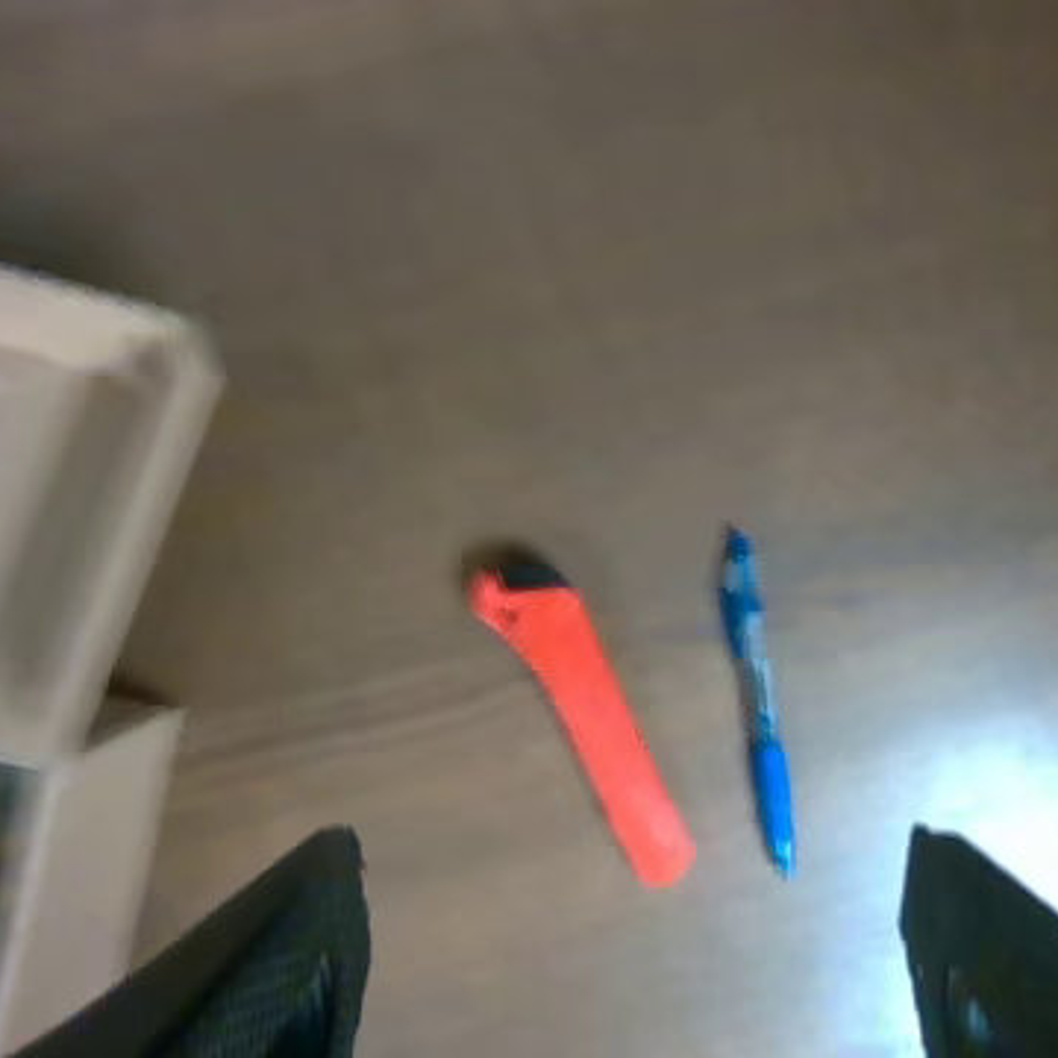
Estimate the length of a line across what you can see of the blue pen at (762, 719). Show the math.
True size ≈ 14.5 cm
Endpoints: (729, 533), (790, 875)
Size in the image = √((790 − 729)² + (875 − 533)²) = 347 px
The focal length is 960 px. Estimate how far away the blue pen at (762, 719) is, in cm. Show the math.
Depth = focal length × true size / size in the image = 960 × 14.5 / 347 = 40.1 cm
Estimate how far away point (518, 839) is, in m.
0.393
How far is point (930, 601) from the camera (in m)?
0.409
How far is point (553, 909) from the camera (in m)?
0.394
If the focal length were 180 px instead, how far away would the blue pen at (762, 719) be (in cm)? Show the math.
Depth = focal length × true size / size in the image = 180 × 14.5 / 347 = 7.5 cm
